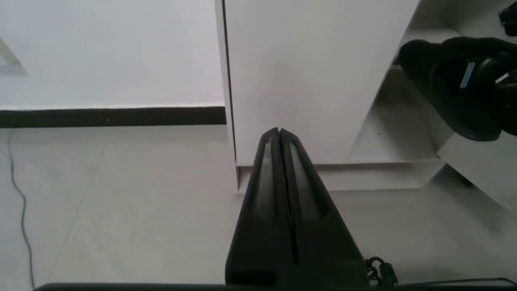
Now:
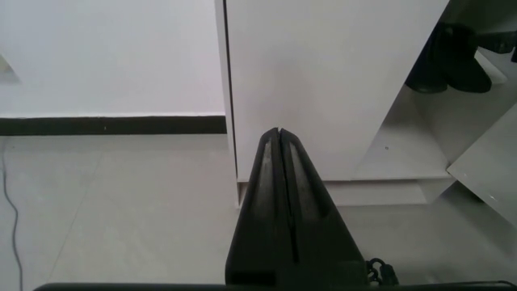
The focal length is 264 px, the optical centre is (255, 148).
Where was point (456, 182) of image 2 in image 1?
[446, 165]
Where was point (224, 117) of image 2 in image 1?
[223, 108]
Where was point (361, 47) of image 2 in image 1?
[349, 30]
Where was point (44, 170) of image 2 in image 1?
[49, 160]
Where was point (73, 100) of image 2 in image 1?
[78, 92]
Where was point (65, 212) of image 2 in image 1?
[71, 199]
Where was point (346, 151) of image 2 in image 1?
[339, 134]
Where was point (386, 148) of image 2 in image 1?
[378, 134]
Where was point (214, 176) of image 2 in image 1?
[214, 165]
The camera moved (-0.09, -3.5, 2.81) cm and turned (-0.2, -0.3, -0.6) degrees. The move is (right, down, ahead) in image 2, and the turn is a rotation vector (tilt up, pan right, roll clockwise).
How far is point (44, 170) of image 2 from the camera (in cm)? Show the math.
Same point in image 1: (49, 160)
Lens distortion: small
With the camera's turn undone = (49, 160) rotated by (0.2, 0.3, 0.6) degrees = (51, 157)
Parallax in y = 157 - 170 = -13 px
Pixels from centre = 157 - 148 = 9 px
Depth = (focal length * move down - pixels from centre * move ahead) / parallax = (264 * (-3.5) - 9 * 2.81) / (-13) = (-924 - 25.29) / (-13) = -949.29 / (-13) = 73.0 cm
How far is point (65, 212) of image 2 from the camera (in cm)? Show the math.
Same point in image 1: (71, 199)
Lens distortion: small
With the camera's turn undone = (71, 199) rotated by (0.2, 0.3, 0.6) degrees = (73, 196)
Parallax in y = 196 - 212 = -16 px
Pixels from centre = 196 - 148 = 48 px
Depth = (focal length * move down - pixels from centre * move ahead) / parallax = (264 * (-3.5) - 48 * 2.81) / (-16) = (-924 - 134.88) / (-16) = -1058.88 / (-16) = 66.2 cm
